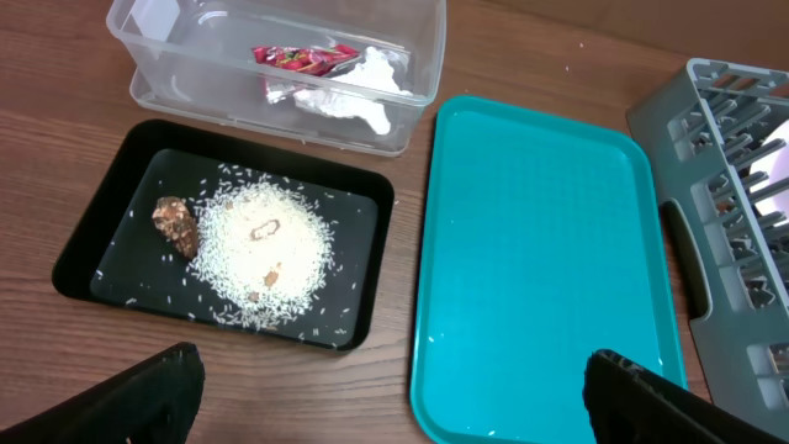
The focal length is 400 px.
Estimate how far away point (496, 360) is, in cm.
41.2
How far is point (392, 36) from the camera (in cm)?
54.3
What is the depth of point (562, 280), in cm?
46.4
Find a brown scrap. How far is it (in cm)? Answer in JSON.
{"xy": [175, 222], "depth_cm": 37.7}
